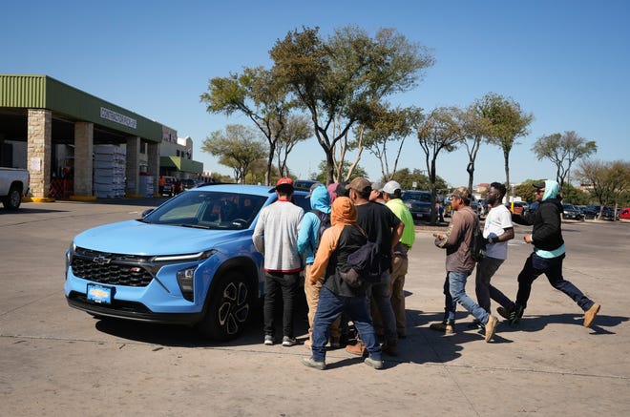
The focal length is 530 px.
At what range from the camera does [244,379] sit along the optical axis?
14.7 feet

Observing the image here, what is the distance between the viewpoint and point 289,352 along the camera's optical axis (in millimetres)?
5355

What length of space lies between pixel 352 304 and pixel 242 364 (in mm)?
1144

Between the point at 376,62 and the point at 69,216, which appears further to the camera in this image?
the point at 376,62

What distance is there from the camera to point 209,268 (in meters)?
5.10

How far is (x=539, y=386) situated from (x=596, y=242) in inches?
790

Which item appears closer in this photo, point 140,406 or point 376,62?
point 140,406

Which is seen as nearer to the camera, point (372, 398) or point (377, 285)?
point (372, 398)

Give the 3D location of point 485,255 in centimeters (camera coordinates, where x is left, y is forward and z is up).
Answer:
(-200, 624, -55)

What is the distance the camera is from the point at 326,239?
15.9 feet

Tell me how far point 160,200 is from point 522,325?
36.7 metres

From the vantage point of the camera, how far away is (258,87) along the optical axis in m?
36.0

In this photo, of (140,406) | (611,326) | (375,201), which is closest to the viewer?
(140,406)

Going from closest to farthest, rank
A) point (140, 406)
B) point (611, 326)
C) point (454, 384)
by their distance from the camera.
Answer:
point (140, 406) → point (454, 384) → point (611, 326)

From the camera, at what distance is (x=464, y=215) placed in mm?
6148

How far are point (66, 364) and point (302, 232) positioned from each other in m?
2.43

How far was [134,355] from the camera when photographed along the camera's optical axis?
16.3 ft

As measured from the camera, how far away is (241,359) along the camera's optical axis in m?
5.02

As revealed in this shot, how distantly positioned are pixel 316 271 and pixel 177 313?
136cm

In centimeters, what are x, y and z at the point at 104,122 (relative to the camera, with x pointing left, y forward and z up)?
(1420, 3591, 580)

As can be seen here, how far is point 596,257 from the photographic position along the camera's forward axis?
15.9 m

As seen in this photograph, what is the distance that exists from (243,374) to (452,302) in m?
2.83

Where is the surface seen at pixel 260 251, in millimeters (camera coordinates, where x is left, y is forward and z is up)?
(567, 5500, -444)
